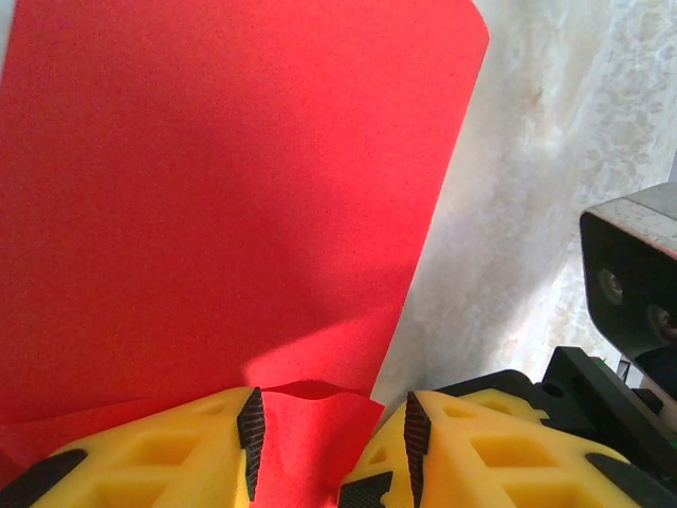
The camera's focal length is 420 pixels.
depth reading for pixel (510,436): 3 inches.
measured distance the paper @ (212,191) to pixel (254,446): 2 inches.
Euclidean pixel (110,243)–pixel (95,71): 1 inch.
